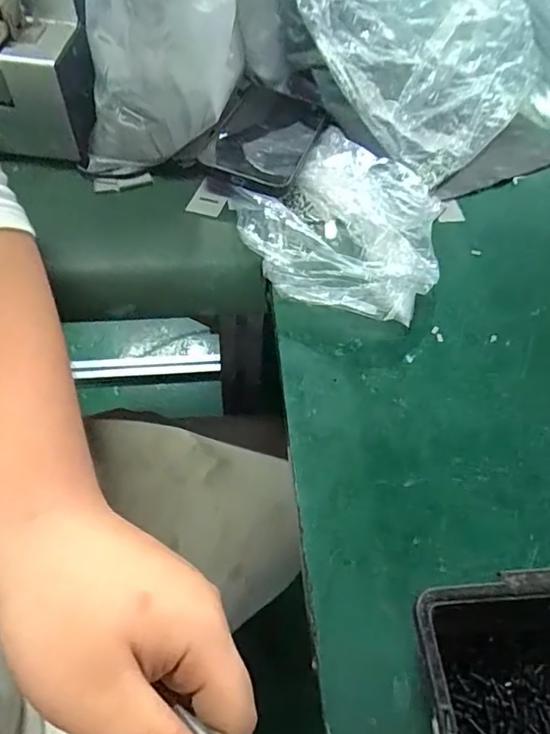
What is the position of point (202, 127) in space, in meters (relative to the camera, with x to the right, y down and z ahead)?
(-0.055, -0.183, 0.397)

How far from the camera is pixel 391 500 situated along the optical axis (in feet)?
0.941

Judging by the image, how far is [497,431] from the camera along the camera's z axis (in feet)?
1.020

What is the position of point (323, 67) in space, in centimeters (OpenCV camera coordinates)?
(4.2, -26.1, 45.3)

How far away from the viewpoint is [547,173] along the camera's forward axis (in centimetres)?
45.6

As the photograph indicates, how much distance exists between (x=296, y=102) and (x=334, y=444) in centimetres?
34.4

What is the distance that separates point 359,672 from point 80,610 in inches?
5.22

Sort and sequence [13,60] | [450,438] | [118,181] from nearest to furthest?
1. [450,438]
2. [13,60]
3. [118,181]

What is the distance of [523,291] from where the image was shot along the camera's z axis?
1.238 ft

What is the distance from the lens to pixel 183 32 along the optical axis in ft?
1.240

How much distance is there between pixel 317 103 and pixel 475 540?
38.5 centimetres

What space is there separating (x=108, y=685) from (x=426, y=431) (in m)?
0.211

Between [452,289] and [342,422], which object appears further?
[452,289]

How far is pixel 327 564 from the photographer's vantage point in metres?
0.267

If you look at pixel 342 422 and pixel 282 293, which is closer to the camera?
pixel 342 422

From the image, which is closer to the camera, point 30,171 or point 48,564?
point 48,564

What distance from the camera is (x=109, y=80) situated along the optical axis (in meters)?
0.365

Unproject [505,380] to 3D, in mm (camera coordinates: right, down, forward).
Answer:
(148, 9, 333)

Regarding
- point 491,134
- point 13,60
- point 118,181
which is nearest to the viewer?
point 13,60

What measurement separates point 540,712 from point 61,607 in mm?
207

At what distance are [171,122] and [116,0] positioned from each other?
0.258 feet

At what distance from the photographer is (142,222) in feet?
1.300

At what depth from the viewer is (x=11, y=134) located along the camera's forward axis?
1.289 ft
